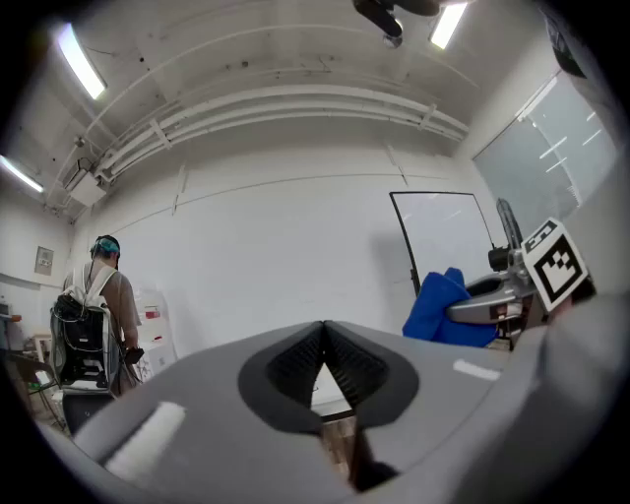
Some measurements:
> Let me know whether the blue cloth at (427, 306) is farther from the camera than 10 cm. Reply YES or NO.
YES
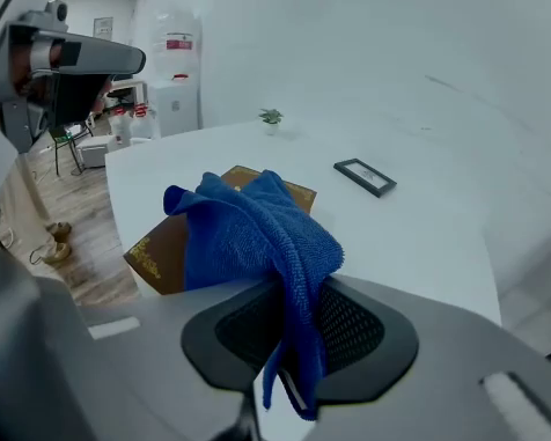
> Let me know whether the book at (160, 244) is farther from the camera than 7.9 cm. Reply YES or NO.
YES
